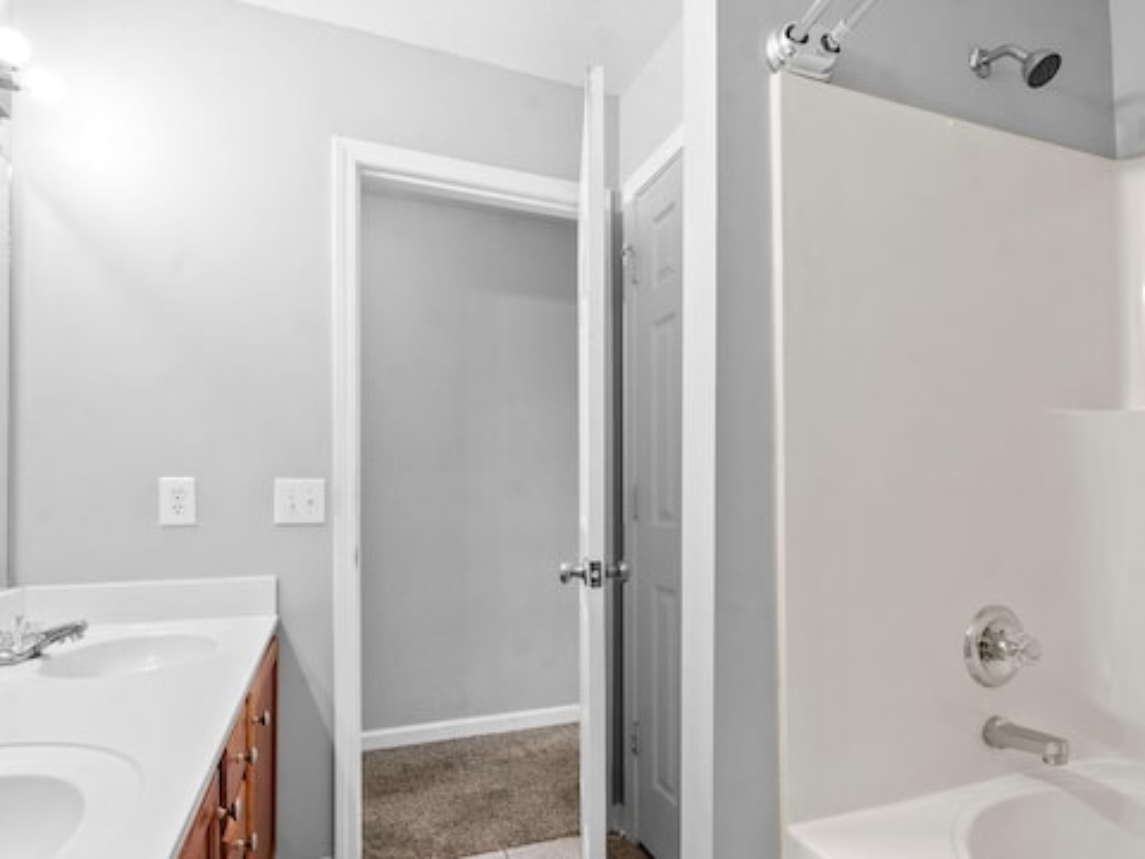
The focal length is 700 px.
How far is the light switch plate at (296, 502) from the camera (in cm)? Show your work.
Edge pixels: (273, 502), (326, 502)
Actual size ≈ 15.1 cm
Apparent size = 326 − 273 = 53 px
Distance = focal length × actual size ÷ apparent size = 700 × 15.1 ÷ 53 = 199.4 cm
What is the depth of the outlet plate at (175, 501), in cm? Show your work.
Edge pixels: (177, 476), (177, 526)
Actual size ≈ 13.5 cm
Apparent size = 526 − 476 = 50 px
Distance = focal length × actual size ÷ apparent size = 700 × 13.5 ÷ 50 = 189.0 cm
